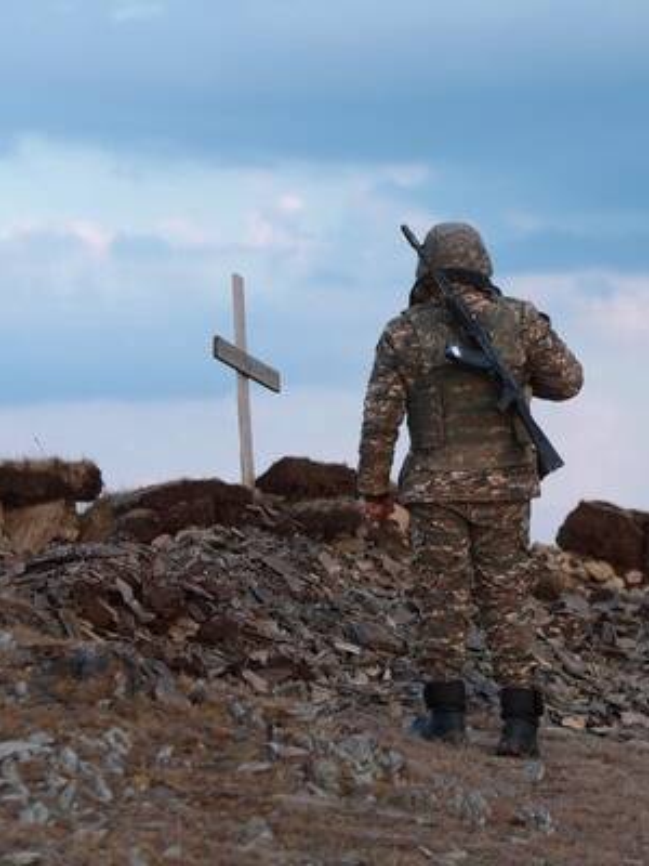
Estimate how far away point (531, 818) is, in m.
12.449
